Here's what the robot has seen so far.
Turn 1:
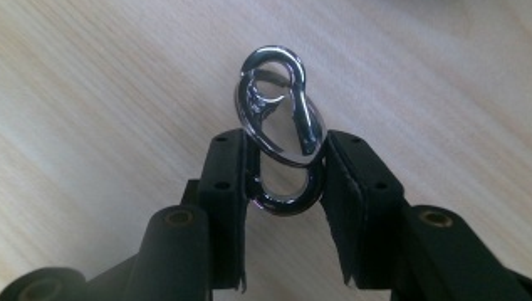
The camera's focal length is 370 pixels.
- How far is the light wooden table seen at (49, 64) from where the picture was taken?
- 4.7 inches
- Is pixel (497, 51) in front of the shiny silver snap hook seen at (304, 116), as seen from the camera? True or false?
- false
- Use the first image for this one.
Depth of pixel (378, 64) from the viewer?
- 4.8 inches
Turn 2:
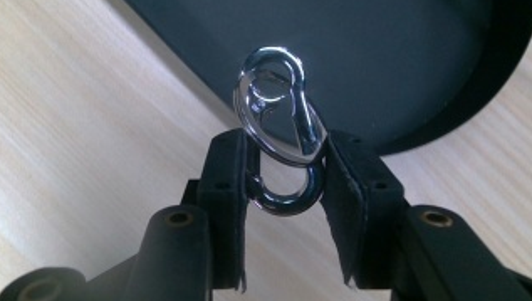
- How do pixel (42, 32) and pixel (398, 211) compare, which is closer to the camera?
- pixel (398, 211)
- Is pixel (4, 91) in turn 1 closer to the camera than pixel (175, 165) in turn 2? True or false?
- true
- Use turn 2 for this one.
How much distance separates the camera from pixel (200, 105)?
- 6.8 inches
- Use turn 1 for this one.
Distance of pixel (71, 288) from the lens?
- 2.2 inches
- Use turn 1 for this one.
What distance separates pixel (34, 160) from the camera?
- 4.8 inches
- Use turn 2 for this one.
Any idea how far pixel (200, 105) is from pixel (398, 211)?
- 4.6 inches
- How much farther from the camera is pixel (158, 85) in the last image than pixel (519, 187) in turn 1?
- 1.7 inches
